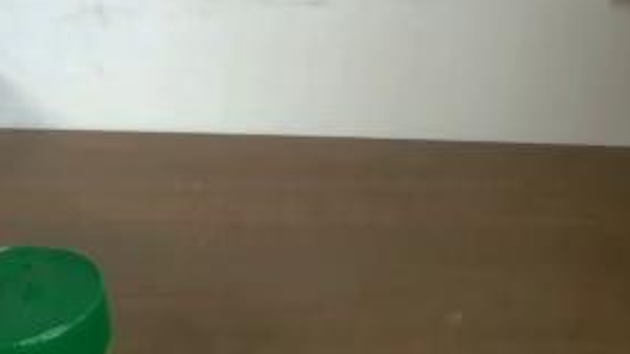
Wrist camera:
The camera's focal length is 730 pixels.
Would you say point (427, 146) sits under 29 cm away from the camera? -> No.
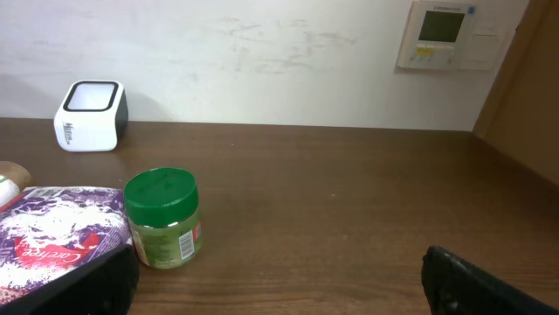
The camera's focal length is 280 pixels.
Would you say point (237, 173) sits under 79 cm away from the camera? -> Yes.
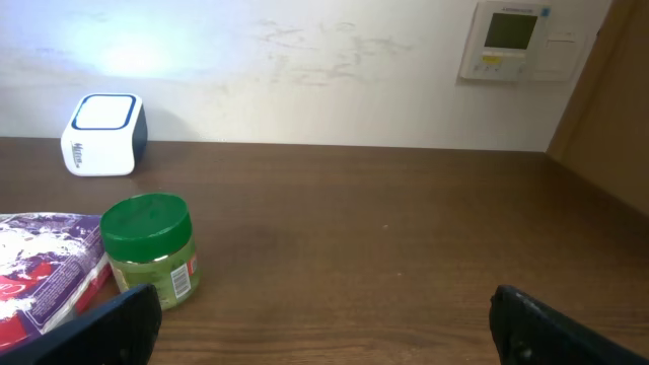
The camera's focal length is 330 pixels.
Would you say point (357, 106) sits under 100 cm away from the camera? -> Yes.
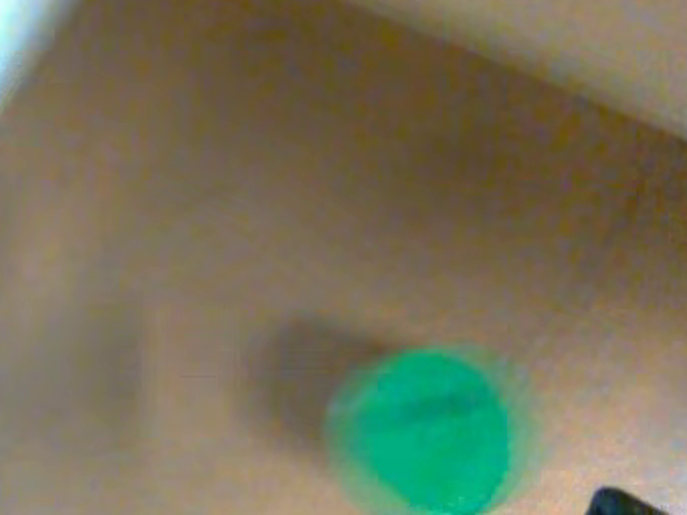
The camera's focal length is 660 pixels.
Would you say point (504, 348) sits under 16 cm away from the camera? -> No.
